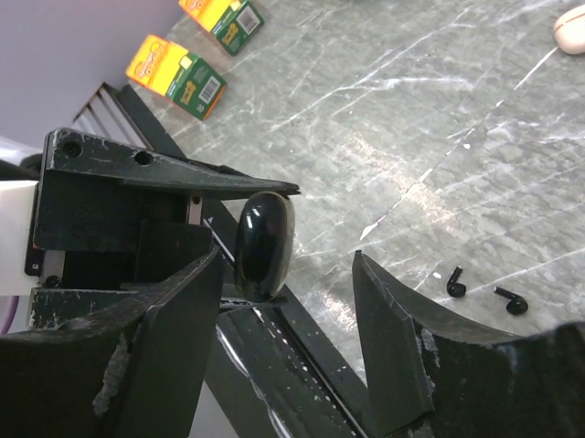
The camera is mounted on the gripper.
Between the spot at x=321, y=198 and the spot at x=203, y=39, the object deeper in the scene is the spot at x=203, y=39.
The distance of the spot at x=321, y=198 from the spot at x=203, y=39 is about 14 inches.
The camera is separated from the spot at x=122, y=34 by 24 inches.
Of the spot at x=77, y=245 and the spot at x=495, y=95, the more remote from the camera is the spot at x=495, y=95.
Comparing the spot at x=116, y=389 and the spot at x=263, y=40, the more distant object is the spot at x=263, y=40.
